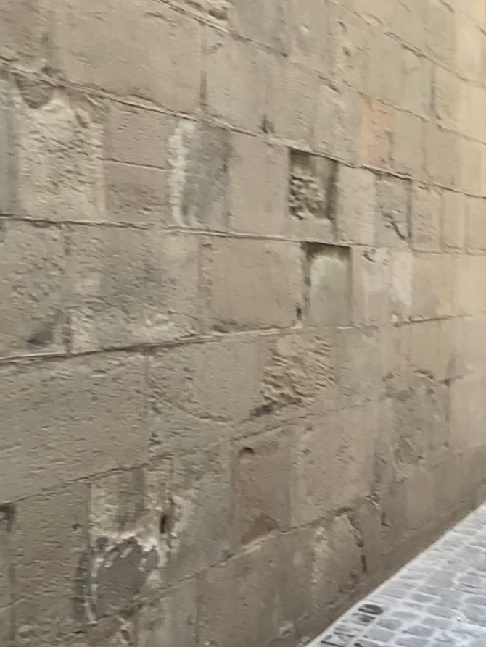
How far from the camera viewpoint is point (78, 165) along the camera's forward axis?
2.65 meters

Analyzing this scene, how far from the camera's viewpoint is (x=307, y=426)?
3954mm

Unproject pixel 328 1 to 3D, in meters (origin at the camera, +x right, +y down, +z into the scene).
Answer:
(0.31, -1.16, 4.13)

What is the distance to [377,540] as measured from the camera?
464cm

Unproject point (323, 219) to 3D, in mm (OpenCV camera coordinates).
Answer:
(284, -367, 4074)

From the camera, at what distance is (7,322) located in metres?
2.43

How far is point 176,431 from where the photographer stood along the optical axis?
311 centimetres

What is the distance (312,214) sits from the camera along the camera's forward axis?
3.98 m

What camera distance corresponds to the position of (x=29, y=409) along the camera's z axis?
8.21 ft

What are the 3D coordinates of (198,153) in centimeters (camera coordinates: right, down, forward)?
(-12, -47, 318)

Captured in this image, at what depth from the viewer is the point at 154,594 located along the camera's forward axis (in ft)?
9.91

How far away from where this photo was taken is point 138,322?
9.55 ft
